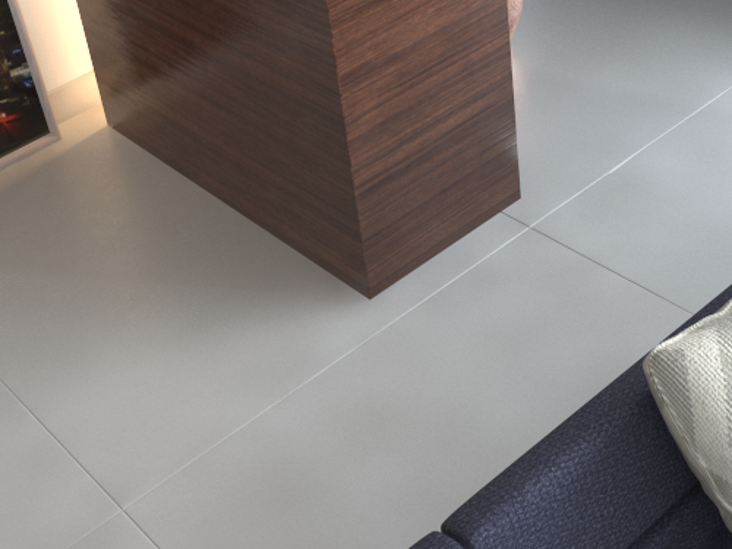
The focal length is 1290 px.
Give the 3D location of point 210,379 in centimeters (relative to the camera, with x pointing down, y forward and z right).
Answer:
(20, 259, -31)

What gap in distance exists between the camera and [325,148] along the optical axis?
8.35ft

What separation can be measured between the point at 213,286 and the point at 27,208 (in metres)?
0.61

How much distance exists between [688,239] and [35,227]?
1.48 m

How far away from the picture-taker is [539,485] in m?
1.51

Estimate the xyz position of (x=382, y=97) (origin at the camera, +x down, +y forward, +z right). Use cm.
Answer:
(-34, 248, 3)

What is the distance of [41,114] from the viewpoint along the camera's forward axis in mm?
3283

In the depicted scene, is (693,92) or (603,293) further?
(693,92)

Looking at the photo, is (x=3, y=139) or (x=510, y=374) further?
(x=3, y=139)

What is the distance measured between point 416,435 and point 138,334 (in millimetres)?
652

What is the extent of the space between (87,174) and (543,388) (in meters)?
1.32

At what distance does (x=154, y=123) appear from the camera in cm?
313

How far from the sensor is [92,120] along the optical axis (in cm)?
339

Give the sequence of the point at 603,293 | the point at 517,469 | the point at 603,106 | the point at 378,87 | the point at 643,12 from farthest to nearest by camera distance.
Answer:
the point at 643,12, the point at 603,106, the point at 603,293, the point at 378,87, the point at 517,469

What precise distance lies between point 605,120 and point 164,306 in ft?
3.77

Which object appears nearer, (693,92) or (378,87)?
(378,87)

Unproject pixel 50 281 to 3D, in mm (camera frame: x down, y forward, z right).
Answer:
(17, 2879, -700)

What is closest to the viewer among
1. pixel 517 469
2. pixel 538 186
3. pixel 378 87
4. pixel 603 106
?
pixel 517 469

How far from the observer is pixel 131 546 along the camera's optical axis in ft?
7.53

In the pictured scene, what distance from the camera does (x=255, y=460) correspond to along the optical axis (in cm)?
241

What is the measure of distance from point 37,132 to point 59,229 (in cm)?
39

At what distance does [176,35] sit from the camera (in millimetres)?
2800

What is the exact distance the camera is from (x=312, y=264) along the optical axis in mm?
2828
